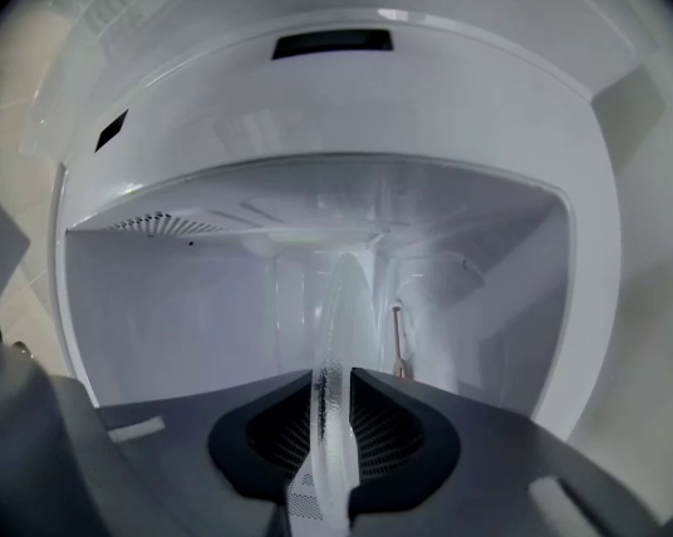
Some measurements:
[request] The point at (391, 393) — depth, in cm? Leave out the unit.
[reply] 7.1
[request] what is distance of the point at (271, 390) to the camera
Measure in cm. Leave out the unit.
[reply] 7.0
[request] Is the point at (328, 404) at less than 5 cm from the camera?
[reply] no
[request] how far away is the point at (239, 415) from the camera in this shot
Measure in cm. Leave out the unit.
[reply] 4.9
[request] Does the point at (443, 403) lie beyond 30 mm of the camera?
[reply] yes
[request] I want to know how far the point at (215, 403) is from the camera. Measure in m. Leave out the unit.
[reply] 0.053
